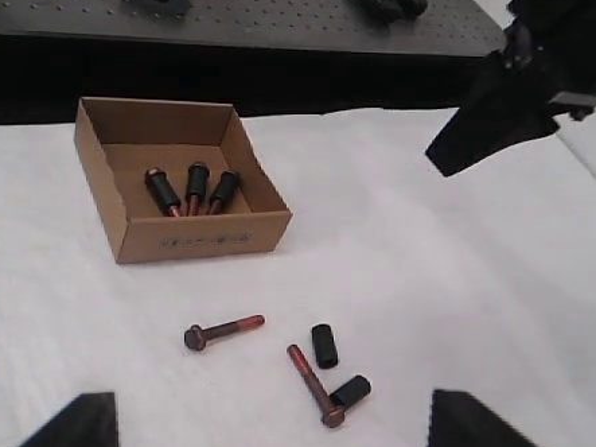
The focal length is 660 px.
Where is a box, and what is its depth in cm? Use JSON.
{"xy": [125, 136], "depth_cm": 63.5}
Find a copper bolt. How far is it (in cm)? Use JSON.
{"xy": [332, 414], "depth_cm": 51.1}
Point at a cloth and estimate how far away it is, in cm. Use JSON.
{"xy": [502, 282], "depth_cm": 71.1}
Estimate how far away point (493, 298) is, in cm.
69.0
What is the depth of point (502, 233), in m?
0.769
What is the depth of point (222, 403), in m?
0.502
